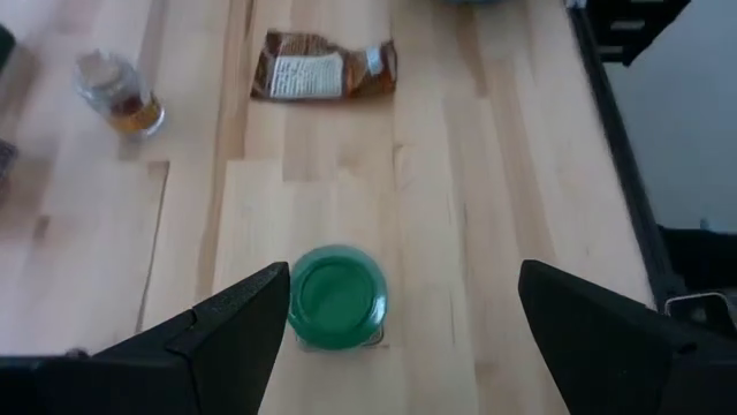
How should I move — left/right, up/down — so the gripper aims at the green lid located at (339,286)? (Unit: inches) A rough figure will do.
=> Jog 1 in to the left and 1 in down.
How should I move — left/right, up/down — so the gripper aims at the small jar located at (111,85)? (Unit: inches) A rough figure will do.
=> Jog 7 in to the left and 2 in up.
How far must you still advance to be level with the small jar located at (111,85)? (Unit: inches) A rough figure will do.
=> The small jar located at (111,85): 7 in.
How far from the camera would you say the green lid located at (339,286) is? (Unit: inches) A rough figure will do.
=> It's about 6 in away.
